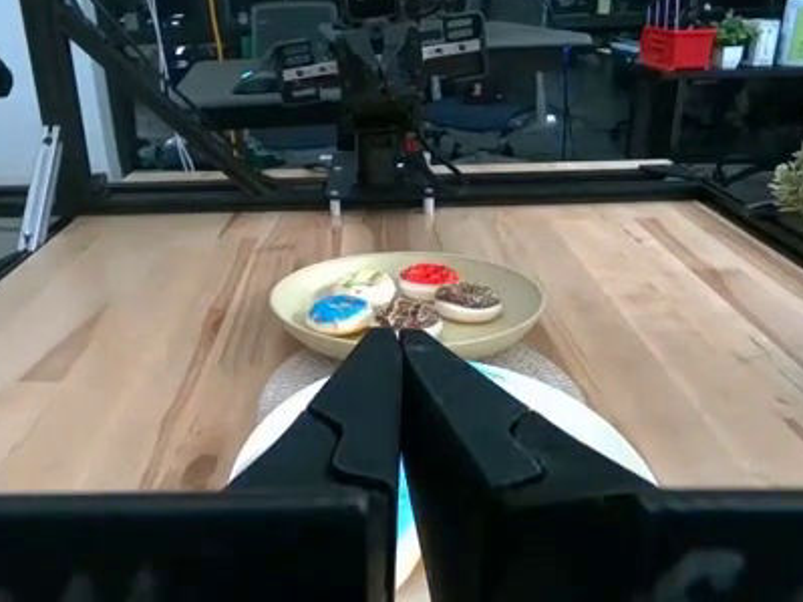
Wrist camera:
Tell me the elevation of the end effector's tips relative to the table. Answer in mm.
approx. 188 millimeters
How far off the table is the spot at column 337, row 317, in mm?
approx. 26 millimeters
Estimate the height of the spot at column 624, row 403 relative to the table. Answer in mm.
approx. 0 millimeters
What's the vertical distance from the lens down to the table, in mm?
approx. 246 millimeters
